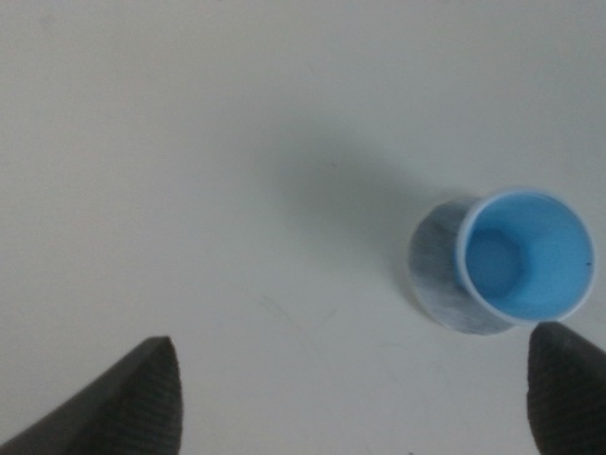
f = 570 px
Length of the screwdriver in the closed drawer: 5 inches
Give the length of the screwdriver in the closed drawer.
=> The screwdriver in the closed drawer is 5 inches long.
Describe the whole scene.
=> The camera looks down on a mostly empty, pale grey surface with a few faint marks. A single cup, blue inside and greyish outside, stands toward the right and casts a soft shadow up and to the left. Dark, blurry gripper fingers show at the lower left and lower right.
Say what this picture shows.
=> A cup with a light blue inside stands on a plain pale surface, with two dark gripper fingers at the bottom edge of the view.
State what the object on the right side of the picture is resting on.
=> The cup is resting on a plain, pale grey surface.
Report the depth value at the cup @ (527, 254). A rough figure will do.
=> Close to 0.33 m.
